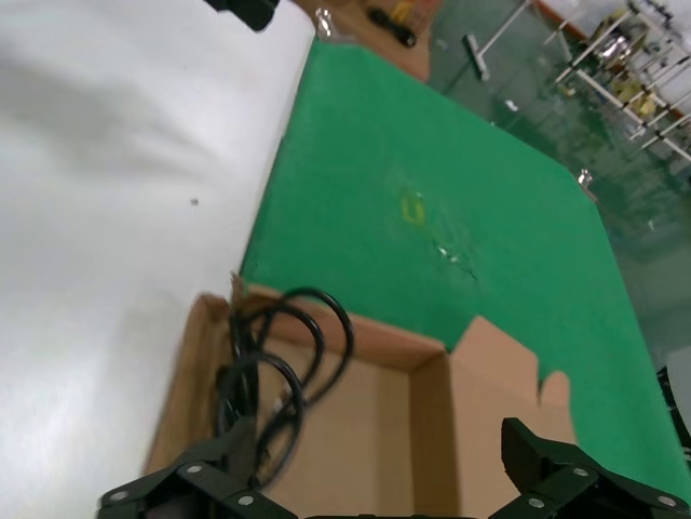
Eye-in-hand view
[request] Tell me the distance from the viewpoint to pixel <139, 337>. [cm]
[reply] 30.3cm
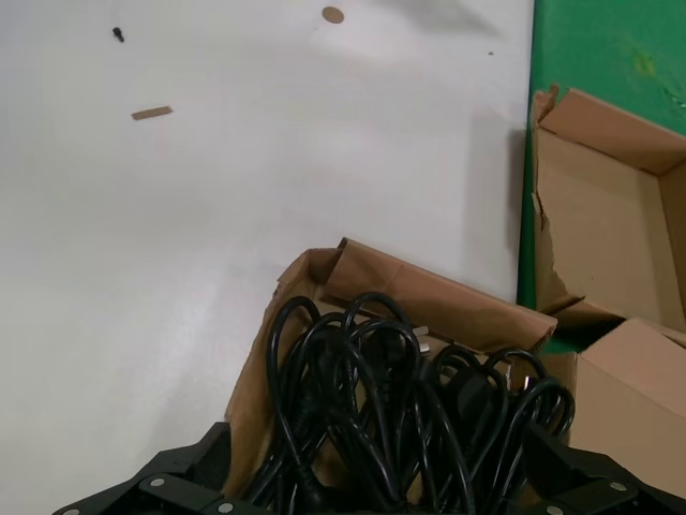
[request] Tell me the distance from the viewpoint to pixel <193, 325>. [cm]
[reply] 29.9cm
